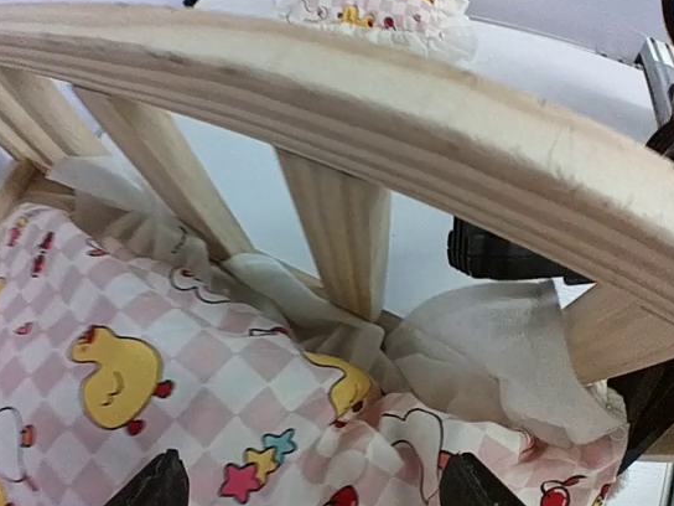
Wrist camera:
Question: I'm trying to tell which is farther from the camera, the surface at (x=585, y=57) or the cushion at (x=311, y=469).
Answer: The surface at (x=585, y=57) is further away.

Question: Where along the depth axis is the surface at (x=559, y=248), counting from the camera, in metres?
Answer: Roughly 0.073 m from the viewpoint.

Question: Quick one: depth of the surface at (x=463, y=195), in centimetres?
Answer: Maybe 7.6 cm.

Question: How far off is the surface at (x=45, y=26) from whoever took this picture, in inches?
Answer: The surface at (x=45, y=26) sits about 3.7 in away.

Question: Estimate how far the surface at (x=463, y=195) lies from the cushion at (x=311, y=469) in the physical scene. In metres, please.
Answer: About 0.109 m, straight-line.

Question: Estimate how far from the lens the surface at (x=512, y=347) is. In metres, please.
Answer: 0.139 m from the camera.

